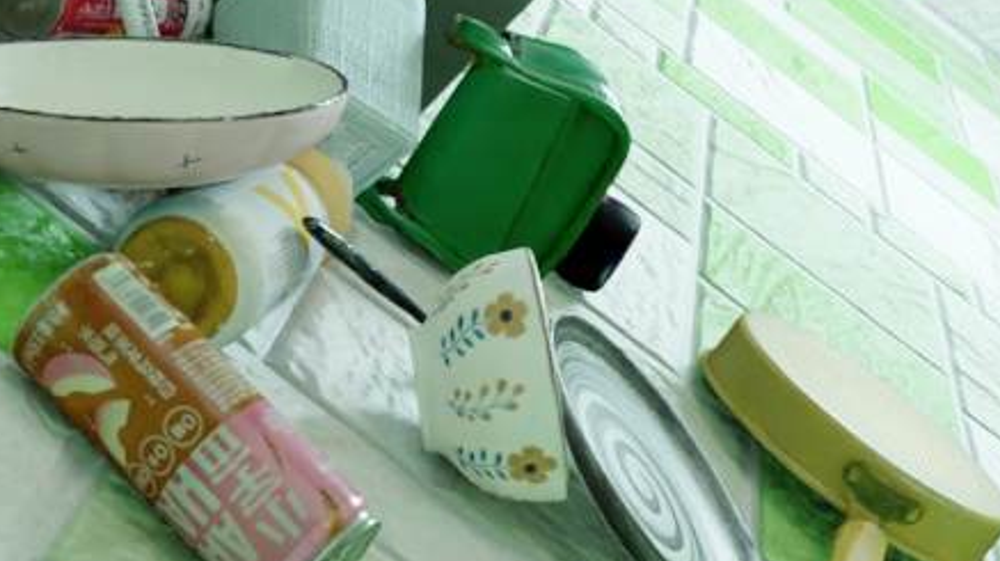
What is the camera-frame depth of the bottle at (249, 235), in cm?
93.9
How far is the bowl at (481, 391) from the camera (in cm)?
94.2
